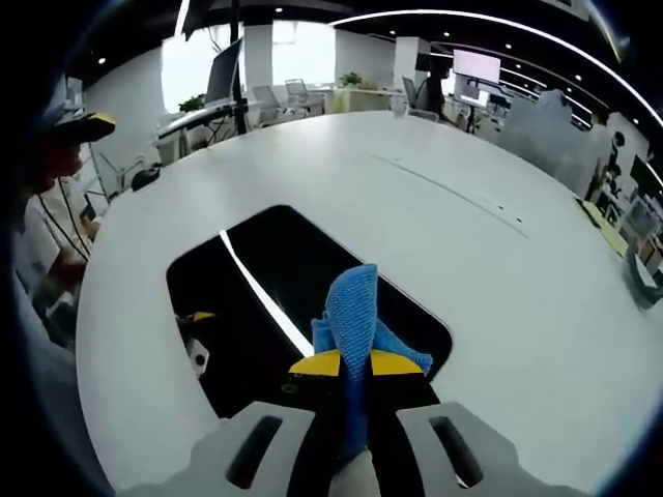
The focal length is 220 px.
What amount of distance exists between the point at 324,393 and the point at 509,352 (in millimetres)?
151

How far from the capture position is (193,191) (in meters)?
0.299

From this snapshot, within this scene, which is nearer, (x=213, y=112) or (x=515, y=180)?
(x=515, y=180)

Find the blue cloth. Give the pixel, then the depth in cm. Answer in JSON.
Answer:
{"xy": [356, 311], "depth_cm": 11.1}

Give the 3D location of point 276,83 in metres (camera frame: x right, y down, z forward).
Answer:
(-1.408, -3.502, 3.317)

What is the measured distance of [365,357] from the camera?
0.095 metres

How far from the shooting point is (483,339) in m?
0.135

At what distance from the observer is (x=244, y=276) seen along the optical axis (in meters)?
0.170

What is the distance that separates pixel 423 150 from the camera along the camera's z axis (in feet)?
1.407

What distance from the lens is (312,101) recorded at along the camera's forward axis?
345.5 cm

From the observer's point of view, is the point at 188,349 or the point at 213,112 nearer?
the point at 188,349

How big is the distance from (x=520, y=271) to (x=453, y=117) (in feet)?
15.762

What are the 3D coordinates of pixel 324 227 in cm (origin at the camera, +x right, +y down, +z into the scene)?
(-2.0, -2.7, 22.4)

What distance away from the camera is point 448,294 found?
0.166m

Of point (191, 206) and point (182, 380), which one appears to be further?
point (191, 206)

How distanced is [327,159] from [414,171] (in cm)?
15.2

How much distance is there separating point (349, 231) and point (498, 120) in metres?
2.793

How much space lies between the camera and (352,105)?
10.205 feet
